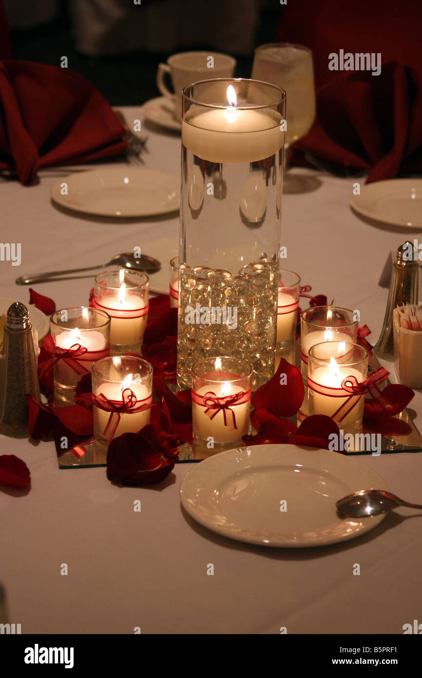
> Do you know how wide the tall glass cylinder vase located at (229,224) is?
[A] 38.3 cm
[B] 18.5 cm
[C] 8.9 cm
C
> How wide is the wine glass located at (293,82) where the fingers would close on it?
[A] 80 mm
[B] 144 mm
A
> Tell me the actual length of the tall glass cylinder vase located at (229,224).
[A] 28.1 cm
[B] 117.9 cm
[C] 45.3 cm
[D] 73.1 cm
A
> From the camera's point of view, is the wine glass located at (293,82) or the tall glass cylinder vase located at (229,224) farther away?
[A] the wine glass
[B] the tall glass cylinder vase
A
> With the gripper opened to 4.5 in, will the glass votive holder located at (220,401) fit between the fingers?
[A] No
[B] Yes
B
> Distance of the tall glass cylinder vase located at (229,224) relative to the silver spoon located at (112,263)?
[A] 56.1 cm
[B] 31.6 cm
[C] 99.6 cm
B
